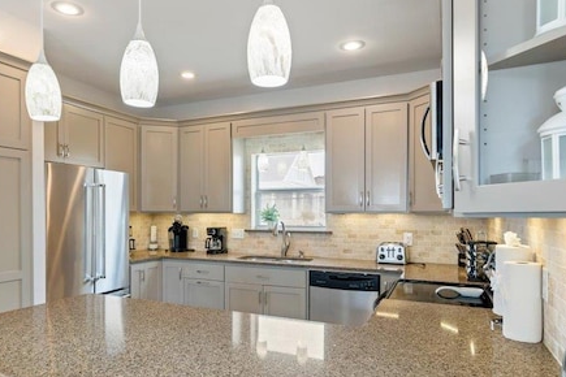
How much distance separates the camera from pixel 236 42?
125 inches

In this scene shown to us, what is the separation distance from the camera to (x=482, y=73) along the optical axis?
3.18ft

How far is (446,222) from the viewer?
3.71 metres

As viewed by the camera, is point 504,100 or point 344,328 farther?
point 344,328

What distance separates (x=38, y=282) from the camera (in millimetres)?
2751

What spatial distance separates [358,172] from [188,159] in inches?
73.8

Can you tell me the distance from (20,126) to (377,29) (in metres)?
2.59

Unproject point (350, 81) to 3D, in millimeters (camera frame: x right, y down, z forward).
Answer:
(644, -1035, 4102)

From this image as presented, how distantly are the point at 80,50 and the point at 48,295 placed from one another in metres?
1.96

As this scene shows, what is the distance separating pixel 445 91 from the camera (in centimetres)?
115

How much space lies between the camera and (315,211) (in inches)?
171

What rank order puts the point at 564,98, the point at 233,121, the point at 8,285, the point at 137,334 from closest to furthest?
the point at 564,98, the point at 137,334, the point at 8,285, the point at 233,121

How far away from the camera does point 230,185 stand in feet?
13.9

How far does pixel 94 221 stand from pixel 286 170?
2071mm

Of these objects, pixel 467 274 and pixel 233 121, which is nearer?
pixel 467 274

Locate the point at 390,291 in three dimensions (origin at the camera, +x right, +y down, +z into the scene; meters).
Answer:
(0.66, 0.64, 2.50)

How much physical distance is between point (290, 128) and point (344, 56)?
86cm

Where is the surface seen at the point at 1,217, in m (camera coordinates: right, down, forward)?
(-1.86, 0.19, 2.50)

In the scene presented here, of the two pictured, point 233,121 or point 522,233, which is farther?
point 233,121

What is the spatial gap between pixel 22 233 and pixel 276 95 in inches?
109

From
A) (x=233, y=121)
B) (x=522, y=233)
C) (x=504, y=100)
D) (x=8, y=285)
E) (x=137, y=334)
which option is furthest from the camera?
(x=233, y=121)

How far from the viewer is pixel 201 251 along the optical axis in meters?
4.57

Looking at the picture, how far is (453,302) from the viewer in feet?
7.22
